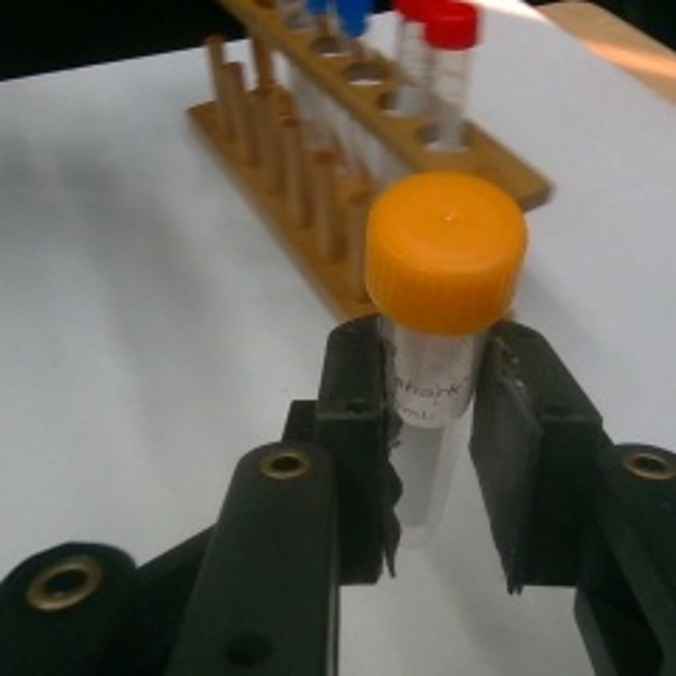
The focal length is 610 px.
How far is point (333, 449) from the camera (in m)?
0.075
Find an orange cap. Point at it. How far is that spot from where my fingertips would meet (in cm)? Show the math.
Where the fingertips would meet: pixel (419, 373), depth: about 11.2 cm
Orange cap: pixel (449, 235), depth: about 6.2 cm
Ahead = object depth - fingertip depth = 6.2 - 11.2 = -5.0 cm
Right of the fingertips: about -0.1 cm
Down from the fingertips: about -1.7 cm
Straight-line distance = sqrt(ahead^2 + right^2 + down^2) = sqrt((-5.0)^2 + (-0.1)^2 + (-1.7)^2) = 5.3 cm
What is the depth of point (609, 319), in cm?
29.8
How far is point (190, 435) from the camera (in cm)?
25.2
